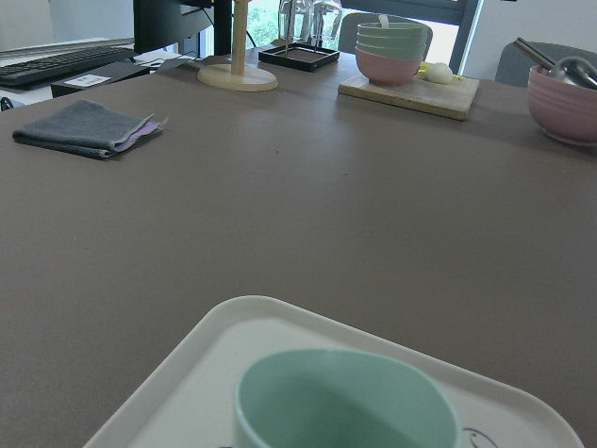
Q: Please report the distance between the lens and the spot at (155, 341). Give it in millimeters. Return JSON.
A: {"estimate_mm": 265}
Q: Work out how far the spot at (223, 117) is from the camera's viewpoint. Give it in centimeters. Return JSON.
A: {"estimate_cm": 63.6}
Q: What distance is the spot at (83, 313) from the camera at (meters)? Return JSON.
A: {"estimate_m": 0.279}
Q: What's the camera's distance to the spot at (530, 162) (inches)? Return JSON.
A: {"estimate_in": 24.3}
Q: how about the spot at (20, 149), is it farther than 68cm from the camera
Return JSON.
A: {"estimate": false}
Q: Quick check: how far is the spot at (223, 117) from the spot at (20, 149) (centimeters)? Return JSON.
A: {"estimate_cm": 26.2}
